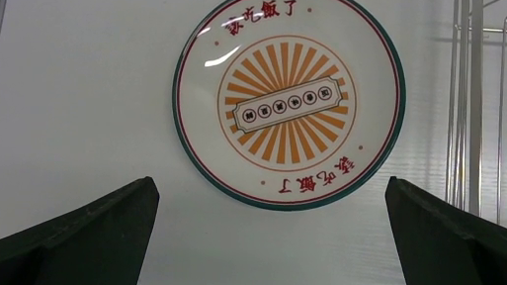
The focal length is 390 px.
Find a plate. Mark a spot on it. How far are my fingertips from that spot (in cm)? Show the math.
Where the fingertips would meet: at (269, 186), depth ≈ 14.9 cm
Plate: at (289, 90), depth ≈ 35.0 cm
Ahead = object depth - fingertip depth = 35.0 - 14.9 = 20.1 cm
Right of the fingertips ≈ 0.8 cm
Down from the fingertips ≈ -6.1 cm
Straight-line distance = sqrt(ahead^2 + right^2 + down^2) = sqrt(20.1^2 + 0.8^2 + (-6.1)^2) = 21.0 cm
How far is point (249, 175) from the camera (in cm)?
33.8
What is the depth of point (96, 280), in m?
0.101
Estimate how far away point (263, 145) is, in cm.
34.5
